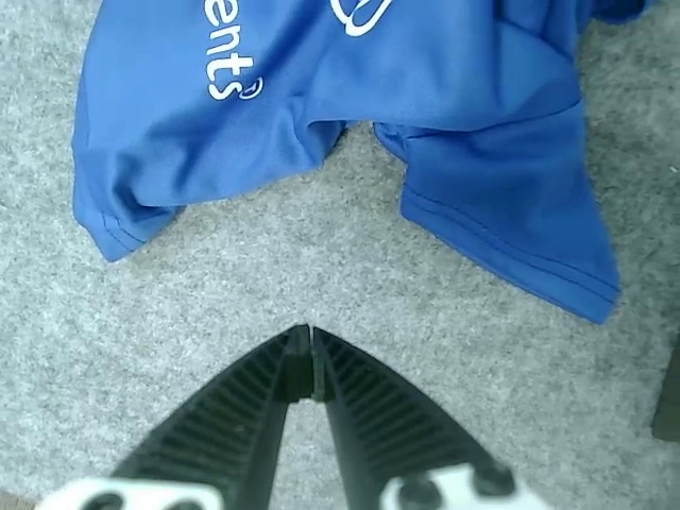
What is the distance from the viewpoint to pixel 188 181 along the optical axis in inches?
8.19

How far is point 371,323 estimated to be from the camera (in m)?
0.23

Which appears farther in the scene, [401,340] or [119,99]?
[401,340]

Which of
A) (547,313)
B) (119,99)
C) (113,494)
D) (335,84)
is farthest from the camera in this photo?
(547,313)

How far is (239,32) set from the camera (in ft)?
0.61

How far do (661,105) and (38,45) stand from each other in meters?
0.28

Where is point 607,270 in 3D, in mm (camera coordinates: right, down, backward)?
(115, 6, -206)

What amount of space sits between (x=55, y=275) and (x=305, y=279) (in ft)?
0.41

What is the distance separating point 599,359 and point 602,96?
0.12 m

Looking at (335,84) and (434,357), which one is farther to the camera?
(434,357)

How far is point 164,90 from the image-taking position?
188 mm

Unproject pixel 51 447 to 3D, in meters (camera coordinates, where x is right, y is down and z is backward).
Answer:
(-0.154, 0.103, -0.259)

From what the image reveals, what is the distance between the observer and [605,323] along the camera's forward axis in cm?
21.7

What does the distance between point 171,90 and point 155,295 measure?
3.96 inches

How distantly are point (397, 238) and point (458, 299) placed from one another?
0.04 metres

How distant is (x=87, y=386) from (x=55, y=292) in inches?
2.01

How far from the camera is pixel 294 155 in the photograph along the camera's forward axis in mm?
202

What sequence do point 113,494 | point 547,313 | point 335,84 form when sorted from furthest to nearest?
point 547,313
point 335,84
point 113,494

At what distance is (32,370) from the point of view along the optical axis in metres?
0.25

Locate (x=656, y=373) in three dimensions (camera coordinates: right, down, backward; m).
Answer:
(0.144, 0.053, -0.218)

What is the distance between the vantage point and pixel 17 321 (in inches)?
9.75

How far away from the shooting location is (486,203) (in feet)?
0.62

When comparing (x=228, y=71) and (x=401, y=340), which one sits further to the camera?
(x=401, y=340)
